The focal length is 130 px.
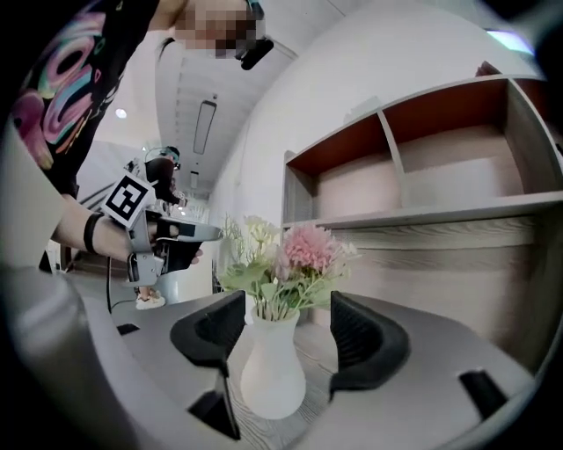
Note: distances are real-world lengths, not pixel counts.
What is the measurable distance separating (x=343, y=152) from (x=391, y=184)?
156 mm

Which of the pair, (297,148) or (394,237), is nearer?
(394,237)

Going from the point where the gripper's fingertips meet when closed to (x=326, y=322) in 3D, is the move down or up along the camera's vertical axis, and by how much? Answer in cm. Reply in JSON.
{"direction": "down", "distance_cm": 27.0}

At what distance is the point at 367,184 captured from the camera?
327 mm

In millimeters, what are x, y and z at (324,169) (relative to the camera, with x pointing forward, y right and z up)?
(431, 144, 189)

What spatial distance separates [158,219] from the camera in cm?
14.3

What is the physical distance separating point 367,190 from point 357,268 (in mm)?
213

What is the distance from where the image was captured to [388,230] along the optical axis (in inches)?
10.20

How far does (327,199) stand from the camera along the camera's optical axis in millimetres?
434

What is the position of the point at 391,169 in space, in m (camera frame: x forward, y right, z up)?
(0.271, 0.280, 0.140)

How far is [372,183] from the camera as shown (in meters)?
0.314

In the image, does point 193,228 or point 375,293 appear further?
point 375,293

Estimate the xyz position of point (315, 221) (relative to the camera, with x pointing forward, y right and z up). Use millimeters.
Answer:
(294, 74, 6)

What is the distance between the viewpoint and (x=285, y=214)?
1.343ft

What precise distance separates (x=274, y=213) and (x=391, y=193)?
0.498 m

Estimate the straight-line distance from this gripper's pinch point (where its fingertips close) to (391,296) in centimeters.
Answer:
30.5

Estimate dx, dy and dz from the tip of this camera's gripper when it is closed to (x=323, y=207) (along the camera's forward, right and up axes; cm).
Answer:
(33.7, 14.7, 10.7)

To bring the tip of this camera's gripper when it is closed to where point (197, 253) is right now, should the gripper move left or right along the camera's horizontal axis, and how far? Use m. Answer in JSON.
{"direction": "left", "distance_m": 0.125}

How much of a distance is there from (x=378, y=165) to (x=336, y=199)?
15.9cm

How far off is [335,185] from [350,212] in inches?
4.29

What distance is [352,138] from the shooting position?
0.916ft

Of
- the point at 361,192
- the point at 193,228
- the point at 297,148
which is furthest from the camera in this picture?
the point at 297,148

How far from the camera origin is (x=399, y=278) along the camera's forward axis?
224mm

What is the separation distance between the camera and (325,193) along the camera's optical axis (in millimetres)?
443

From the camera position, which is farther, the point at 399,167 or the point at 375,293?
the point at 375,293

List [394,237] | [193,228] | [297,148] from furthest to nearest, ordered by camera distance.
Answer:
[297,148] > [394,237] > [193,228]

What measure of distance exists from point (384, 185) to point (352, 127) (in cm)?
16.6
